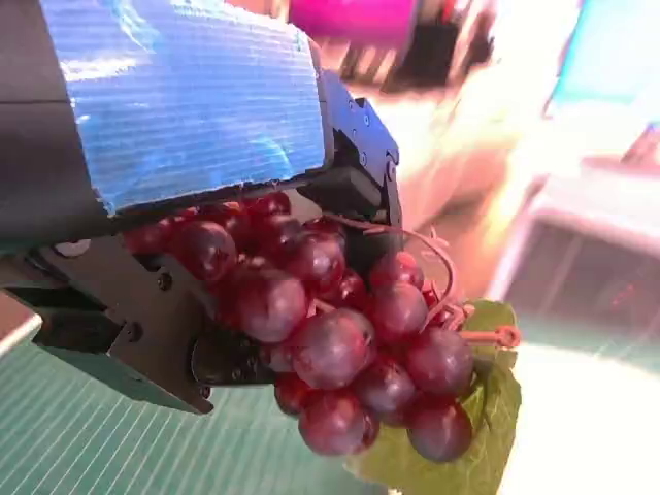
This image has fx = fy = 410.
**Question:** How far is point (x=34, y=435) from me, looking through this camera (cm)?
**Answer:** 25.2 centimetres, roughly.

